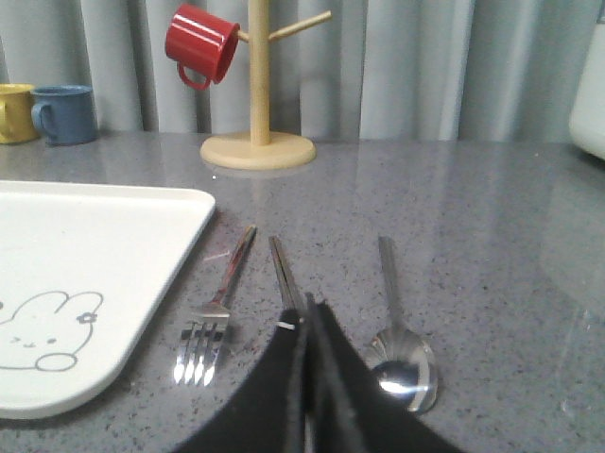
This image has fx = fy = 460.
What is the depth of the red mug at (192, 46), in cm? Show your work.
Physical span ≈ 7.6 cm
Opposite edges: (167, 36), (230, 61)
Apparent span = √((230 - 167)² + (61 - 36)²) = 68 px
Distance from the camera = focal length × physical span / apparent span = 460 × 7.6 / 68 = 51.4 cm
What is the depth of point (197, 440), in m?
0.064
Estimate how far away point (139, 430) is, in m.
0.204
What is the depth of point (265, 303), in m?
0.294
